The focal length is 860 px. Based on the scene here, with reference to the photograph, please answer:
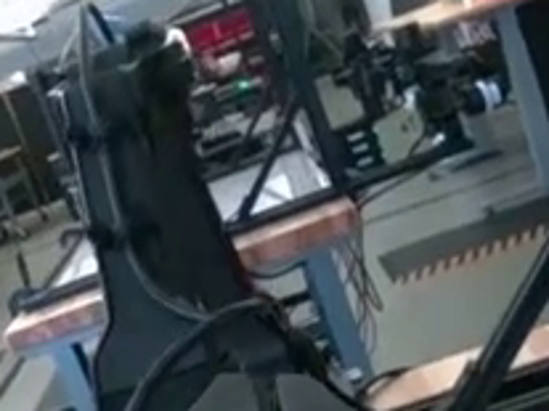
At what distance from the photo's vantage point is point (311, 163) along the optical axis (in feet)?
7.075

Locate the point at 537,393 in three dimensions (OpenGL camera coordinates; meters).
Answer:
(0.217, -0.158, -0.730)

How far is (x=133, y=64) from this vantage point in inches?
18.91

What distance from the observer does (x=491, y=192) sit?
4507 mm

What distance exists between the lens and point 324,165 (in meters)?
2.021

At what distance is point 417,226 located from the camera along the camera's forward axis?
4.323m

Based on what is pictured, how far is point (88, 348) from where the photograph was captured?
1.840m

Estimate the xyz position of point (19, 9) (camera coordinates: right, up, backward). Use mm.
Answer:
(-1569, 1199, -5236)

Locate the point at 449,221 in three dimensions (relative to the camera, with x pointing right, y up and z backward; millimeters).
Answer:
(829, -84, -4246)

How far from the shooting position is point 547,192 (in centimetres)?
418.2

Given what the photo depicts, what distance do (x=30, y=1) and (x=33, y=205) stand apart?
1309 mm

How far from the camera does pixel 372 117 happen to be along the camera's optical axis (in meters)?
2.323

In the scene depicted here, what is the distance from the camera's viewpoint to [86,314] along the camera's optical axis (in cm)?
174.5
